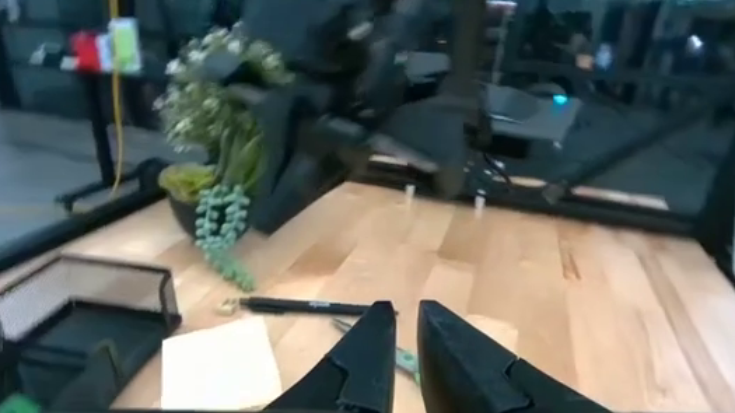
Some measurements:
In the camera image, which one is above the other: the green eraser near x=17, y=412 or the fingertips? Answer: The fingertips
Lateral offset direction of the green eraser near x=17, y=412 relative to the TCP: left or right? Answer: Left
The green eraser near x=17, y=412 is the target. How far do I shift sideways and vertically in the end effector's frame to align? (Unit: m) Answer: Left by 0.217 metres / down by 0.131 metres
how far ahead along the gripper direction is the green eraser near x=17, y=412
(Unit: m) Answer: 0.126 metres
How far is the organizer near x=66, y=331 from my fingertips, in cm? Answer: 35.4 centimetres
